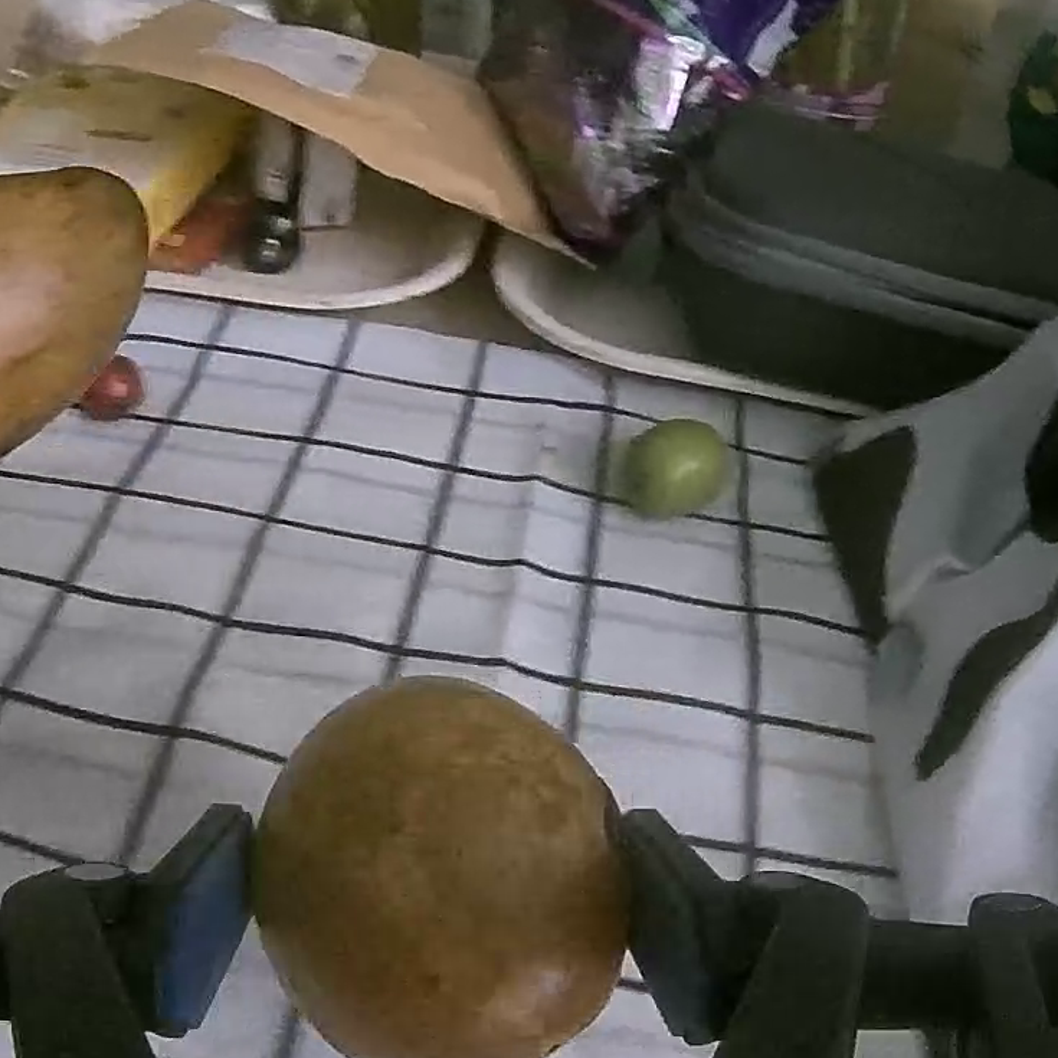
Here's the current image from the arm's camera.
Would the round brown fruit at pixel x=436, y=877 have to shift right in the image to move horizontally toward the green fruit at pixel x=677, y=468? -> yes
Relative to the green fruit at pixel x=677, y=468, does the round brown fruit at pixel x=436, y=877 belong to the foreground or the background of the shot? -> the foreground
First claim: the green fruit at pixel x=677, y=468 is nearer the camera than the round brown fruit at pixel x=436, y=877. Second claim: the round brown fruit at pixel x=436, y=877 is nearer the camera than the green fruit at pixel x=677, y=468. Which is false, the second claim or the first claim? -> the first claim
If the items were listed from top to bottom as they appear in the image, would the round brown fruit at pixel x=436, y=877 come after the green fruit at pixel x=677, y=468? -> yes
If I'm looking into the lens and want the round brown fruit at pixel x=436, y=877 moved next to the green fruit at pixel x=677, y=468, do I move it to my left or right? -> left
